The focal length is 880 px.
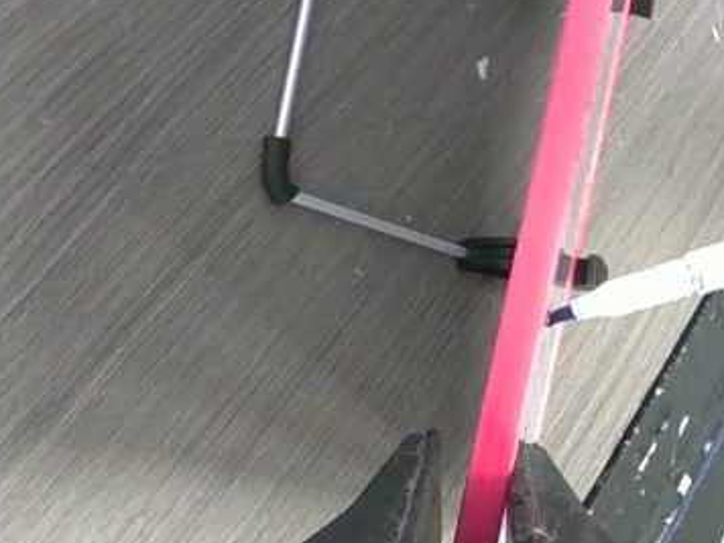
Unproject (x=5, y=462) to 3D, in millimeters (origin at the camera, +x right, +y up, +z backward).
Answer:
(-113, -62, -294)

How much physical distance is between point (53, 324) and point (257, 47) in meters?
0.13

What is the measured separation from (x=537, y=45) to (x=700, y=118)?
0.13 metres

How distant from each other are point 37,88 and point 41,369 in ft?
0.30

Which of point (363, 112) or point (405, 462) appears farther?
point (363, 112)

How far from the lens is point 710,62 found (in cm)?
50.0

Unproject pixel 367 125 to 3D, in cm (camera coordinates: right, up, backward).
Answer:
(0.4, 6.0, -37.4)

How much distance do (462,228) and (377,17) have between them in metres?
0.10

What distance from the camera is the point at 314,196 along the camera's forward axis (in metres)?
0.36

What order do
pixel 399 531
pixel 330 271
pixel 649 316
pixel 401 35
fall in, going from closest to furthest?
pixel 399 531
pixel 330 271
pixel 401 35
pixel 649 316

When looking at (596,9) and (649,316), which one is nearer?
(596,9)

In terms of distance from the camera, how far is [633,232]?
459mm

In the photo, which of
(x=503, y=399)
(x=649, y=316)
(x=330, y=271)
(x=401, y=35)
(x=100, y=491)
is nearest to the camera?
(x=503, y=399)

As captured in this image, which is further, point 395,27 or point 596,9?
point 395,27

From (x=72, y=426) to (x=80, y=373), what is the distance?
0.70 inches

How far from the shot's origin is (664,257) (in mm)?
472

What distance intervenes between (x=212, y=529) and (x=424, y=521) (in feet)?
0.78

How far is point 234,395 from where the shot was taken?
337 mm

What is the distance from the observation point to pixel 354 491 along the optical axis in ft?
1.19

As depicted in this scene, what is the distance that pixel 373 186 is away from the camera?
0.37 m

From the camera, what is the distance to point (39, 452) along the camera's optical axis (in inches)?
11.82

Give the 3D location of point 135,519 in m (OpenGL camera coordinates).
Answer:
(-0.079, -0.088, -0.315)

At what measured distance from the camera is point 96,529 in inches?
12.10
